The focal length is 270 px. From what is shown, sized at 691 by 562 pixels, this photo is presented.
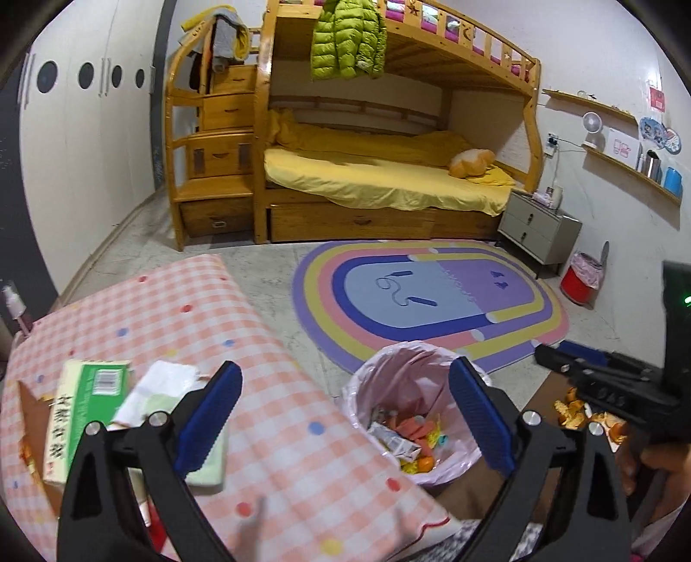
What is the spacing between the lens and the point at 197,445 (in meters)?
0.065

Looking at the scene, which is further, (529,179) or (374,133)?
(374,133)

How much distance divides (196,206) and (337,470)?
1.371 metres

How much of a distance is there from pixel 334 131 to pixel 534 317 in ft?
6.936

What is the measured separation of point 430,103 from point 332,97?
1.101 metres

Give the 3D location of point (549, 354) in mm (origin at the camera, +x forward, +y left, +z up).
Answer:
(159, -161, -49)

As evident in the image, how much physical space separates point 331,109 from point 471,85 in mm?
1401

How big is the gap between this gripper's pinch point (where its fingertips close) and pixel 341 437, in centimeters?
12.2

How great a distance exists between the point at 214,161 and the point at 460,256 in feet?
4.954

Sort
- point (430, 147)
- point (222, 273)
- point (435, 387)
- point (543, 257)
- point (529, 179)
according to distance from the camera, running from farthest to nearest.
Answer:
1. point (430, 147)
2. point (529, 179)
3. point (543, 257)
4. point (435, 387)
5. point (222, 273)

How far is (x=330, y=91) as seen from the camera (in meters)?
2.001

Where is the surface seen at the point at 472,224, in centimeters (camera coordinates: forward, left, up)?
(155.5, -83.5, 44.3)

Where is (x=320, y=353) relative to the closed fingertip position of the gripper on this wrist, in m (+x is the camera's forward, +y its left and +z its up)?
(0.667, 0.074, -0.152)

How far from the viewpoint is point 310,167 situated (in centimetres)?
119.1

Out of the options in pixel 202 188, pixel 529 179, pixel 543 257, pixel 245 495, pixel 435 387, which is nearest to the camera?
pixel 245 495

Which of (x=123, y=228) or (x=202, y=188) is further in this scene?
(x=123, y=228)

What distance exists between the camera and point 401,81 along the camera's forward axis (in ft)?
6.793

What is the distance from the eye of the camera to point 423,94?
219.6cm

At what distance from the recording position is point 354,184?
120.2 centimetres

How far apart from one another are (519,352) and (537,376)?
0.419ft

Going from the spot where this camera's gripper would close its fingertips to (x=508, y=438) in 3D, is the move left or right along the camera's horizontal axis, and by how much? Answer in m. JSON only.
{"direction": "right", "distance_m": 0.049}

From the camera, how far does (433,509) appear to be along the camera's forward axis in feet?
0.527

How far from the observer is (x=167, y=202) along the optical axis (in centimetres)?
175.0

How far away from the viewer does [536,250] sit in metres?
1.327

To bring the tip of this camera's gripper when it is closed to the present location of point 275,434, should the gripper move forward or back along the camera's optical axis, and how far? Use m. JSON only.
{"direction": "forward", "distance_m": 0.063}

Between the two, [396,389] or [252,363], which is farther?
[396,389]

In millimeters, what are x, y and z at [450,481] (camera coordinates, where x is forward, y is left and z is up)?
(281, -148, -264)
